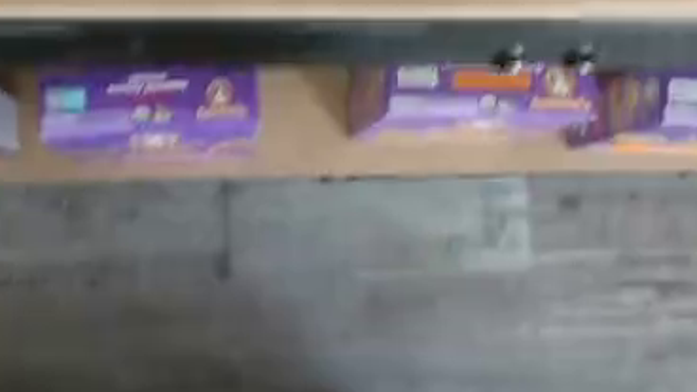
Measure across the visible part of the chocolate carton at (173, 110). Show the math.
True size ≈ 13.5 cm
Endpoints: (42, 110), (258, 110)
Apparent size = 258 - 42 = 216 px
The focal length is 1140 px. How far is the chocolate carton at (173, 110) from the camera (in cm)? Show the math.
Distance from the camera = focal length × true size / apparent size = 1140 × 13.5 / 216 = 71.2 cm
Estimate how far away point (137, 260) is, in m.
0.971
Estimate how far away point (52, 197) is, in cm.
97.5
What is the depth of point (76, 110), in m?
0.713
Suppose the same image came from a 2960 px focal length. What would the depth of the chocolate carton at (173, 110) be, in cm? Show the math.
Distance from the camera = focal length × true size / apparent size = 2960 × 13.5 / 216 = 185.0 cm
